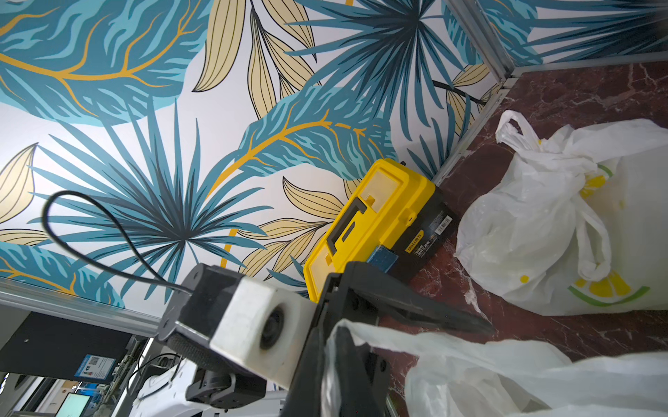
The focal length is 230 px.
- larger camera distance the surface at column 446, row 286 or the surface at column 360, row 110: surface at column 360, row 110
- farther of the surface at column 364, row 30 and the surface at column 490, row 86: surface at column 490, row 86
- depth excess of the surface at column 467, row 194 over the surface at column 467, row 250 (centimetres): 12.1
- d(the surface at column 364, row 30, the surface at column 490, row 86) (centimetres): 39.2
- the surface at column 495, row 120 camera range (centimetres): 55.5
